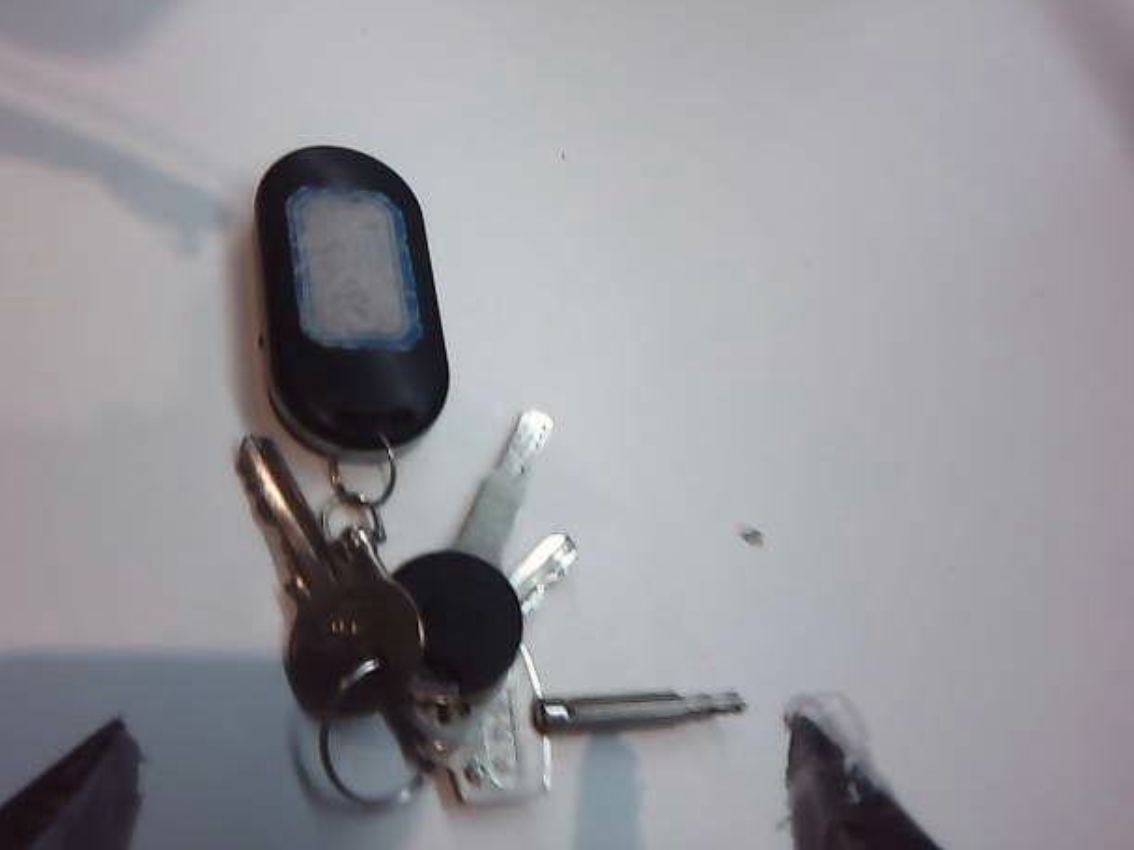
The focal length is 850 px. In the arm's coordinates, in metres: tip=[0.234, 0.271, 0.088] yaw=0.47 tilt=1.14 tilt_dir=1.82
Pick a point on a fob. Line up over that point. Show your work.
Fob: pixel (352, 327)
Going straight down, the gripper lands at: (342, 782)
Offset right in the image ≈ -0.013 m
Offset up in the image ≈ 0.077 m
Image right, in the arm's axes = (cos(yaw), sin(yaw)) = (cos(0.47), sin(0.47)) = (0.892, 0.453)
Image up, in the arm's axes = (-sin(yaw), cos(yaw)) = (-0.453, 0.892)
Move = offset right × image right + offset up × image up = -0.013 × (0.892, 0.453) + 0.077 × (-0.453, 0.892) = (-0.046, 0.063) m
New position = tip + move = (0.234, 0.271) + (-0.046, 0.063) = (0.188, 0.334) m
Length of the move = √((-0.046)² + 0.063²) = 0.078 m
Lined up before moving (within 0.02 m)? 0.078 ≥ 0.02, so no
